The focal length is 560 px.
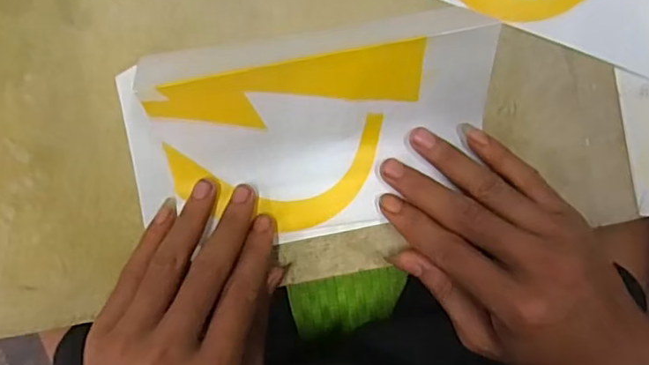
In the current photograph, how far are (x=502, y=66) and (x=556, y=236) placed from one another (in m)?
0.099

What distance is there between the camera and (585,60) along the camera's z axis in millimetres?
319

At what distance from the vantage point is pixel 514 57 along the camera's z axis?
0.317 m

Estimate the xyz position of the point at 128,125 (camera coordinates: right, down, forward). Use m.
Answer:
(-0.109, -0.032, 0.309)

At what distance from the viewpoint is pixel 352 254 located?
1.053ft

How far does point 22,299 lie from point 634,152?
35.6cm

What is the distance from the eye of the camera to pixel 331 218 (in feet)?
1.040

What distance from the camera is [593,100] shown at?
0.324 m

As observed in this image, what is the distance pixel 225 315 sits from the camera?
27.4cm

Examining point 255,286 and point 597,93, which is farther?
point 597,93

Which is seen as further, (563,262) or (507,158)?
(507,158)

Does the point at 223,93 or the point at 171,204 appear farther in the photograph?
the point at 171,204

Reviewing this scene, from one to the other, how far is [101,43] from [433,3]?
0.187 metres

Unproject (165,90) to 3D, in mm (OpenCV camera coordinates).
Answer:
(-73, -42, 253)

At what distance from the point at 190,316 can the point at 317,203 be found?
92mm

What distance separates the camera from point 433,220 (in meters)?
0.294

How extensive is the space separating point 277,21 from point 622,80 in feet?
0.664

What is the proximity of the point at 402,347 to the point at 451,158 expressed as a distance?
20.7 centimetres

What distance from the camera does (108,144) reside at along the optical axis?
0.309 metres

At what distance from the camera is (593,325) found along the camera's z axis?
0.930 ft

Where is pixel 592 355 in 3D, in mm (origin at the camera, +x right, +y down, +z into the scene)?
(131, 84, 287)
